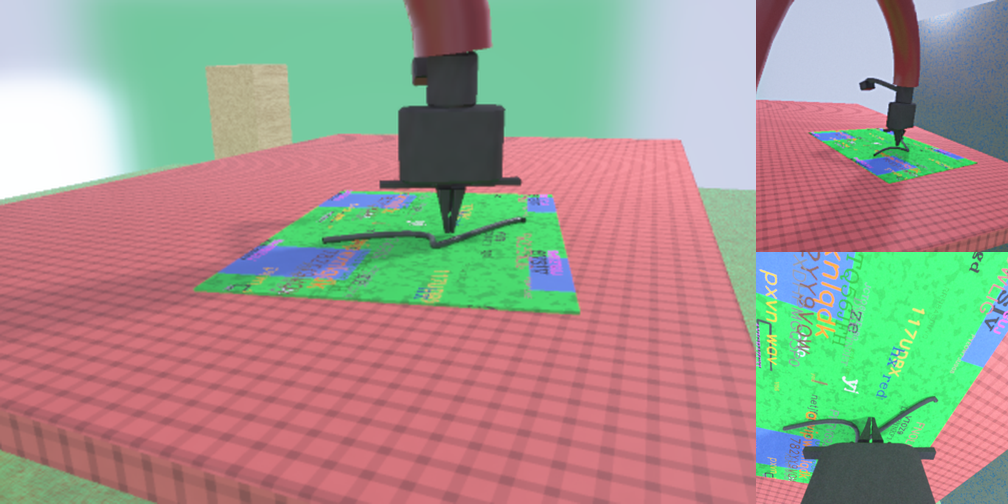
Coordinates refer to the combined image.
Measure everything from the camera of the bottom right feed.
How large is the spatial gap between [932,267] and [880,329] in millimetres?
64

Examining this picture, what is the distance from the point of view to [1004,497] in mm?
384

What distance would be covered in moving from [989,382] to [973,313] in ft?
0.28

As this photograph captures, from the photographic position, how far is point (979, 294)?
11.7 centimetres

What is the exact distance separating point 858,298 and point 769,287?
7.7 cm

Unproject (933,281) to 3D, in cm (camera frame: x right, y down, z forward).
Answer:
(4.5, -8.3, 11.1)

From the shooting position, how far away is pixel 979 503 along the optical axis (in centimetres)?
42.5

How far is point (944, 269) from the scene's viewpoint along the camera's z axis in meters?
0.11

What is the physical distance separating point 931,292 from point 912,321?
28 mm

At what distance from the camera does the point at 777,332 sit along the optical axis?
0.12 m

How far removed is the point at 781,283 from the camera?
0.10 meters

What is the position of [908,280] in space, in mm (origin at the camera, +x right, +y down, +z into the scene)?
(22, -84, 109)

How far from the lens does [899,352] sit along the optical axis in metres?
0.13

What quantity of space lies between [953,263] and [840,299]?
0.327 ft

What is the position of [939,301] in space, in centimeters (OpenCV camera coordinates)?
(5.2, -7.0, 11.7)

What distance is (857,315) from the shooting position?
11.7 centimetres

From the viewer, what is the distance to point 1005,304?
12.2 centimetres
